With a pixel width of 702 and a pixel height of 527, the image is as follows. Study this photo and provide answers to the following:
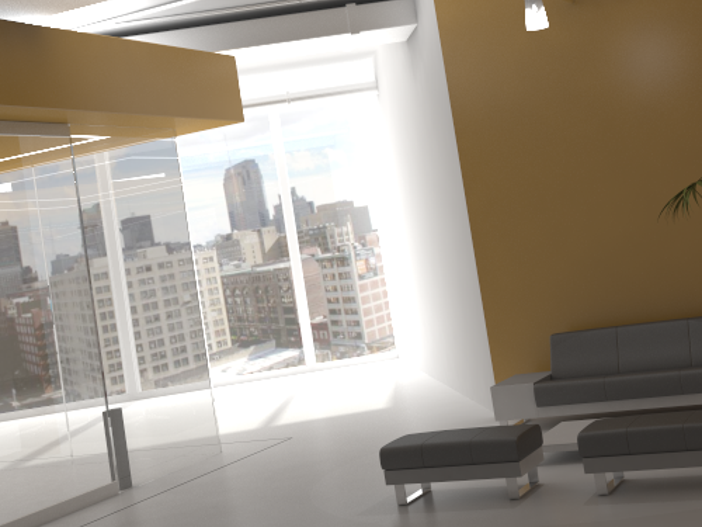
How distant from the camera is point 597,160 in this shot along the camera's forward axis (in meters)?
11.6

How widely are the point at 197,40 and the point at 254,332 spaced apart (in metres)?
7.75

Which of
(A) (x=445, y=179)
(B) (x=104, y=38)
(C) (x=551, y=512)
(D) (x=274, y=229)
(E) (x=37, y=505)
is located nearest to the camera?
(C) (x=551, y=512)

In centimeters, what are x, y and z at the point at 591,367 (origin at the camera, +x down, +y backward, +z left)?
(92, -1128, -215)

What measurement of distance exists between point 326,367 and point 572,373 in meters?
9.12

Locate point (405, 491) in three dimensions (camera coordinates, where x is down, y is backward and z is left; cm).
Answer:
(155, -870, -37)

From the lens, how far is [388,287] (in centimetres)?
2022

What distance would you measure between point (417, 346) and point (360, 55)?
4162mm

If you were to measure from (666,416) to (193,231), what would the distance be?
503 inches

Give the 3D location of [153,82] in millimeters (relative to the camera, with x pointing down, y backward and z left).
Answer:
(-1678, -11421, 1830)

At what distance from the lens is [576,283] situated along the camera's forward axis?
38.7 feet

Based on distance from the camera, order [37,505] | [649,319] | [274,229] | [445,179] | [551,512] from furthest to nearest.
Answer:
[274,229], [445,179], [649,319], [37,505], [551,512]

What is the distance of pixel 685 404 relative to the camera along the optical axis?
1042cm

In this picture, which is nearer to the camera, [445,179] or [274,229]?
[445,179]

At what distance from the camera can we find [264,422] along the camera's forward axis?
47.7ft

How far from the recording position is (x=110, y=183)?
11.4m

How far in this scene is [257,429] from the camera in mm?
13998

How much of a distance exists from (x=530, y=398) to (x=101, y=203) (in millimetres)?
4203

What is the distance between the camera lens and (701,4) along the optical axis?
438 inches

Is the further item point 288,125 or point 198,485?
point 288,125

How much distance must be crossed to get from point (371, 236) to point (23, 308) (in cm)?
1052

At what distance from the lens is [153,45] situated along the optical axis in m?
11.5

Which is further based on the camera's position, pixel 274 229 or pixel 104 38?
pixel 274 229
